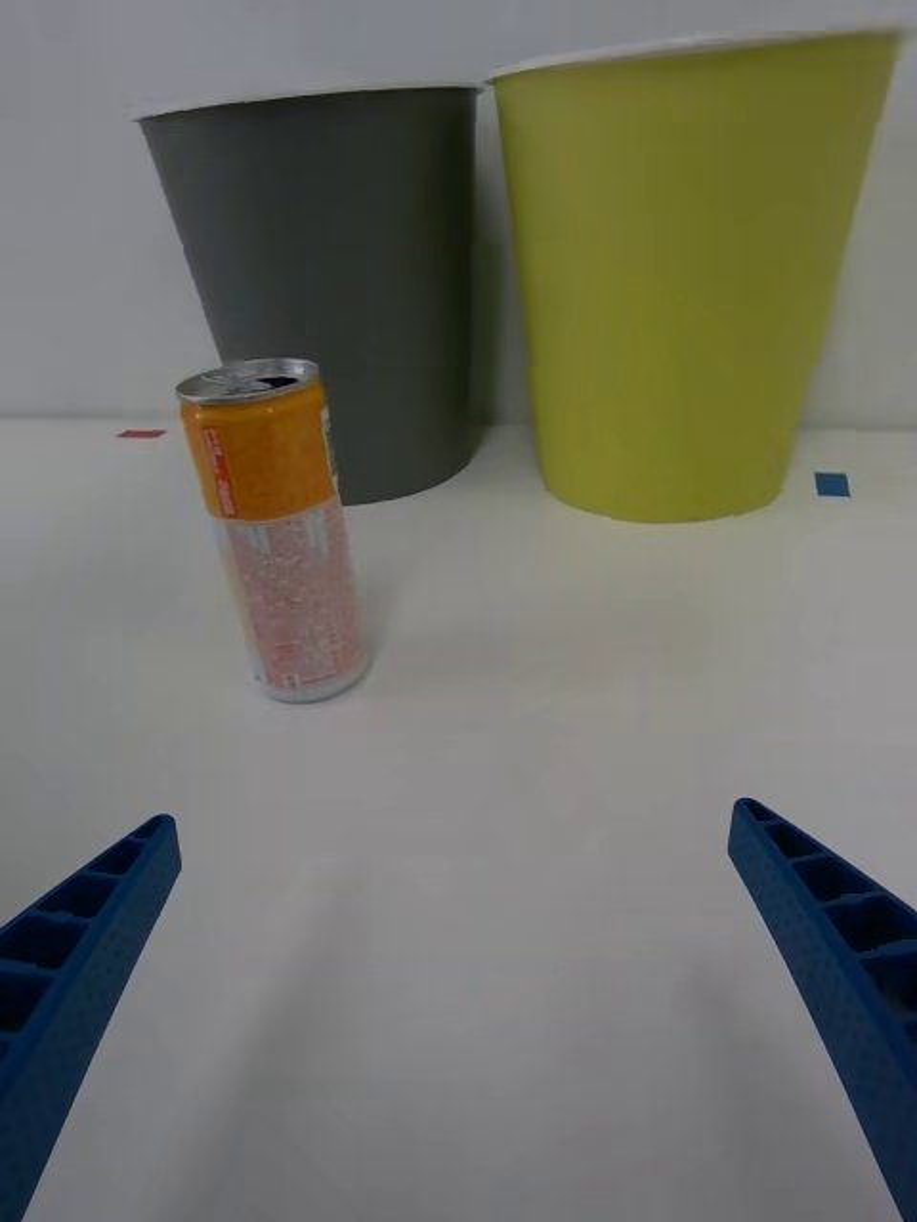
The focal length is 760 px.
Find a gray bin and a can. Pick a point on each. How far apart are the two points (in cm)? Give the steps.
Gray bin: at (325, 289), depth: about 41.9 cm
Can: at (285, 537), depth: about 27.6 cm
Offset in the image plane: about 15.5 cm
Depth offset = 41.9 - 27.6 = 14.3 cm
Distance = sqrt(offset in the image plane^2 + depth offset^2) = sqrt(15.5^2 + 14.3^2) = 21.1 cm
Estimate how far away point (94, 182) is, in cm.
60.6
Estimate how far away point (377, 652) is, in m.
0.350
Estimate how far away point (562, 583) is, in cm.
39.0
